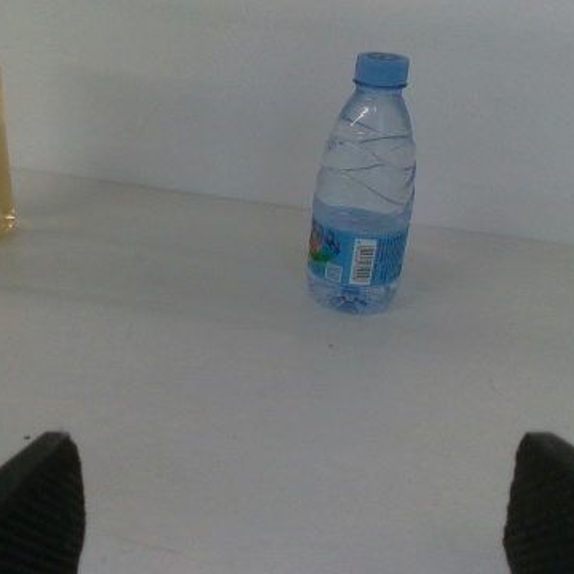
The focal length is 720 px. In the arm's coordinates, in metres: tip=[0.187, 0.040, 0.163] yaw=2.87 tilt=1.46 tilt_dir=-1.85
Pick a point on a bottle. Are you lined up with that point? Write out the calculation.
Bottle: at (364, 196)
Going straight down, the gripper lands: below the picture
Gap right in the picture ≈ 0.060 m
Gap up in the picture ≈ 0.340 m
Picture right, in the arm's axes = (cos(yaw), sin(yaw)) = (cos(2.87), sin(2.87)) = (-0.963, 0.268)
Picture up, in the arm's axes = (-sin(yaw), cos(yaw)) = (-0.268, -0.963)
Move = gap right * picture right + gap up * picture up = 0.060 * (-0.963, 0.268) + 0.340 * (-0.268, -0.963) = (-0.149, -0.311) m
New position = tip + move = (0.187, 0.040) + (-0.149, -0.311) = (0.038, -0.271) m
Distance to move = sqrt((-0.149)^2 + (-0.311)^2) = 0.345 m
Lined up (within 0.02 m)? 0.345 >= 0.02, so no
